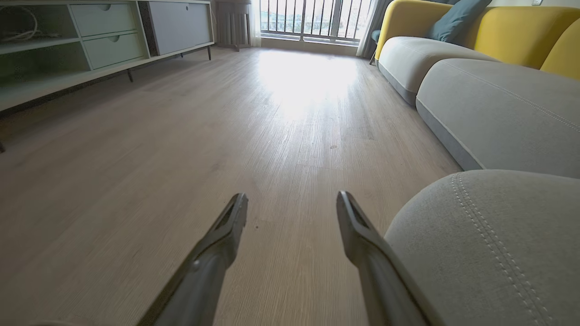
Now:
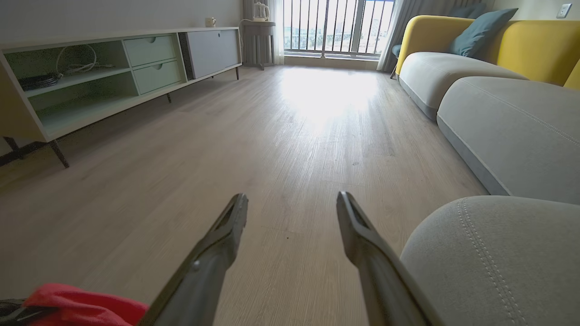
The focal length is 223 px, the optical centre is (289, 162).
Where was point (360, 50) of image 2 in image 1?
[340, 35]
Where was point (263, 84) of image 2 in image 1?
[237, 65]
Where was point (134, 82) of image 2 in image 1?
[85, 54]
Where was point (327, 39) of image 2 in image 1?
[306, 22]
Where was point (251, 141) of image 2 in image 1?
[221, 123]
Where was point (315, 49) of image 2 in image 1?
[293, 31]
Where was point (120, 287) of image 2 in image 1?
[52, 290]
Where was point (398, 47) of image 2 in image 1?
[377, 32]
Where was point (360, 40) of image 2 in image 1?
[340, 26]
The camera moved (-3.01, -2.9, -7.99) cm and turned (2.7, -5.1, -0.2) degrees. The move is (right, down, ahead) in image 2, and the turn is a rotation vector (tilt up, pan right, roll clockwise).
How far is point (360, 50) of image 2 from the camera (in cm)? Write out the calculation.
Same point in image 1: (340, 35)
Lens distortion: small
With the camera's turn undone = (340, 35) rotated by (-2.7, 5.1, 0.2) degrees = (360, 46)
Parallax in y = 46 − 50 = -4 px, too small to triangulate
Estimated depth ≈ 333.9 cm
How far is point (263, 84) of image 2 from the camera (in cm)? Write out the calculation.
Same point in image 1: (237, 65)
Lens distortion: small
With the camera's turn undone = (237, 65) rotated by (-2.7, 5.1, 0.2) degrees = (259, 79)
Parallax in y = 79 − 84 = -5 px, too small to triangulate
Estimated depth ≈ 232.3 cm
